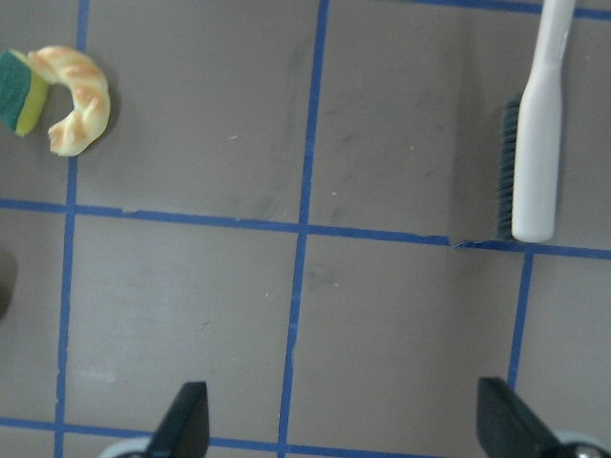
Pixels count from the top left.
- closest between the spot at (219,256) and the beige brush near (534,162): beige brush near (534,162)
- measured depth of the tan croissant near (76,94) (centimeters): 43.2
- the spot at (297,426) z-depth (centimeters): 48.1
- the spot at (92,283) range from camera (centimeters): 47.2
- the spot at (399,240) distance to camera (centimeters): 46.3
